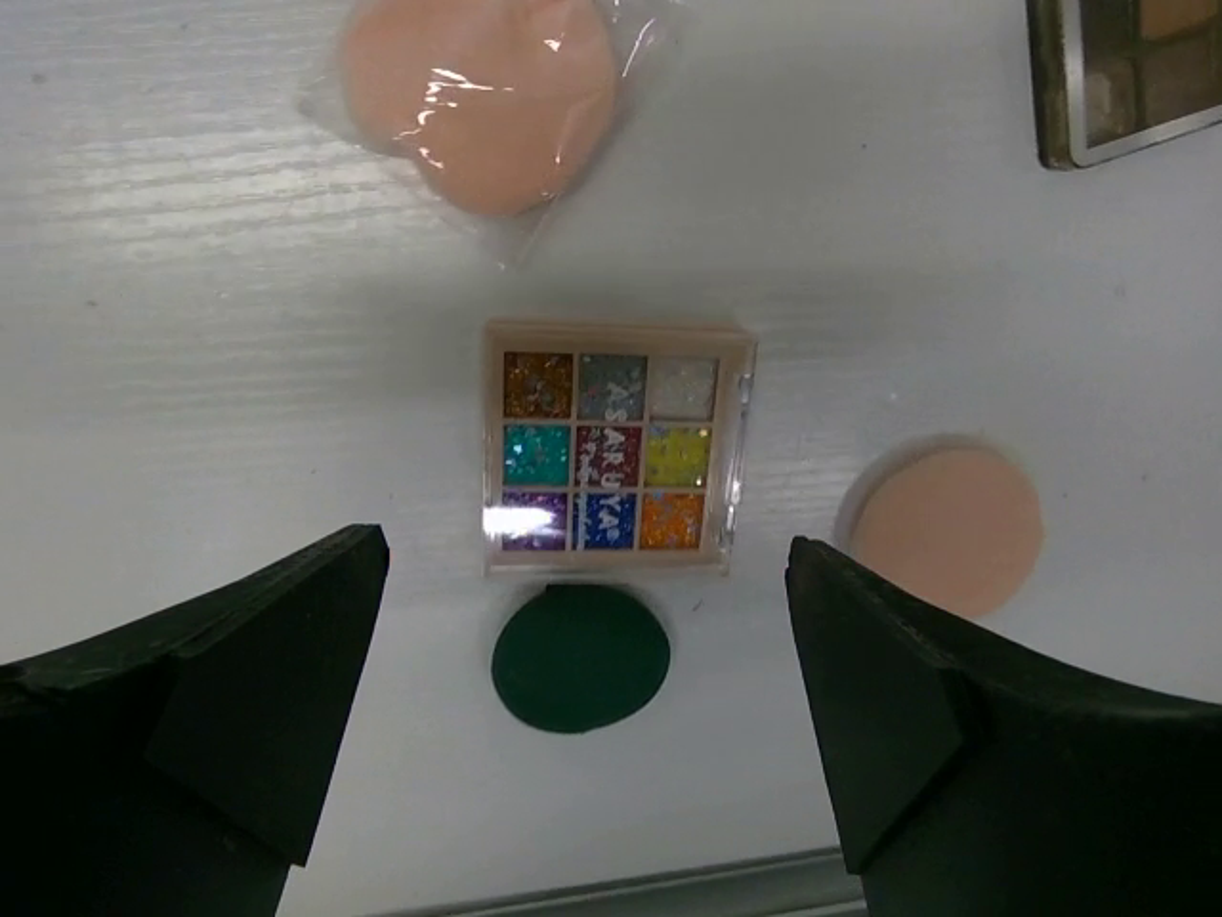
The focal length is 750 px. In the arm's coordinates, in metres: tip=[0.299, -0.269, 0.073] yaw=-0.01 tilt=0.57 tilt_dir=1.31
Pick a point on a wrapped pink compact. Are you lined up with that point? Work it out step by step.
Wrapped pink compact: pixel (487, 86)
Spot straight below the gripper: (557, 457)
Offset right in the image ≈ -0.014 m
Offset up in the image ≈ 0.089 m
Image right, in the arm's axes = (cos(yaw), sin(yaw)) = (cos(-0.01), sin(-0.01)) = (1.000, -0.010)
Image up, in the arm's axes = (-sin(yaw), cos(yaw)) = (0.010, 1.000)
Move = offset right * image right + offset up * image up = -0.014 * (1.000, -0.010) + 0.089 * (0.010, 1.000) = (-0.013, 0.089) m
New position = tip + move = (0.299, -0.269) + (-0.013, 0.089) = (0.286, -0.180) m
Distance to move = sqrt((-0.013)^2 + 0.089^2) = 0.090 m
Lined up (within 0.02 m)? 0.090 >= 0.02, so no
